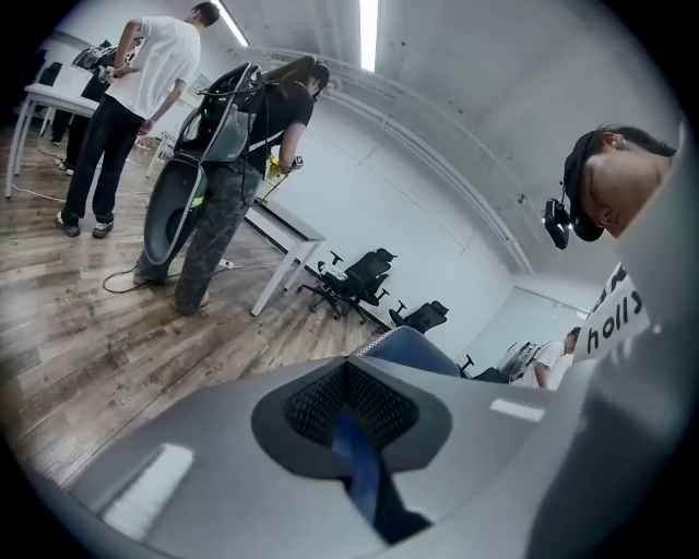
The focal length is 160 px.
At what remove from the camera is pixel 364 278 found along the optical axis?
2043mm

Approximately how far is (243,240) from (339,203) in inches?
63.48

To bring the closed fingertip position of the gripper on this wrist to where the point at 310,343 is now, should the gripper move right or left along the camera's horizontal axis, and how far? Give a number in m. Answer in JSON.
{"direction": "left", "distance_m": 0.294}

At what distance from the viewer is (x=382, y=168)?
8.219 ft

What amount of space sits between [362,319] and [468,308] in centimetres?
207.7

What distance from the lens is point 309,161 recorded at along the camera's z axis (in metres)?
2.538

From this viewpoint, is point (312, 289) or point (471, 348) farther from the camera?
point (471, 348)

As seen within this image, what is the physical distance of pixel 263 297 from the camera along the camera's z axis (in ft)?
3.700

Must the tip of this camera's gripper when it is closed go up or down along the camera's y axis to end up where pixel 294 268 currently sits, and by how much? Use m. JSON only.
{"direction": "up", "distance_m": 0.166}

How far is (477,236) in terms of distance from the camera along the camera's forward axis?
256.4 centimetres

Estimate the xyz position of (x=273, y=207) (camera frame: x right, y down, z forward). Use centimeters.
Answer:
(-51.2, -48.9, 109.7)

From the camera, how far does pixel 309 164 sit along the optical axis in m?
2.546

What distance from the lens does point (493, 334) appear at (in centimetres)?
227.0

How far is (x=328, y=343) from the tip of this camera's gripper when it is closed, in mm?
1528

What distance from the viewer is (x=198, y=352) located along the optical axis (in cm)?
63.9

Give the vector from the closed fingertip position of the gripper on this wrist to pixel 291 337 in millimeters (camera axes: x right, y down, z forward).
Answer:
(-434, 453, 1133)

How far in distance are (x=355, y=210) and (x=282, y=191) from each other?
52.99 inches

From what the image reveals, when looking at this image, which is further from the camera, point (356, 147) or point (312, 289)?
point (356, 147)

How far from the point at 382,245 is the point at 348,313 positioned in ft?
4.114

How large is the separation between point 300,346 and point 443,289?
102.98 inches

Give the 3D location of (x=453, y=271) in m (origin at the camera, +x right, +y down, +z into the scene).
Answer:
(1.981, -0.068, 2.654)

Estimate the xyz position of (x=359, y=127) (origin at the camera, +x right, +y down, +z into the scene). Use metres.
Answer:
(0.290, -2.708, 2.402)

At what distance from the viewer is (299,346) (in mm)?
1221

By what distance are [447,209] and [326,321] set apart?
275.8 centimetres

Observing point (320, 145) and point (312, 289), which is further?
point (320, 145)
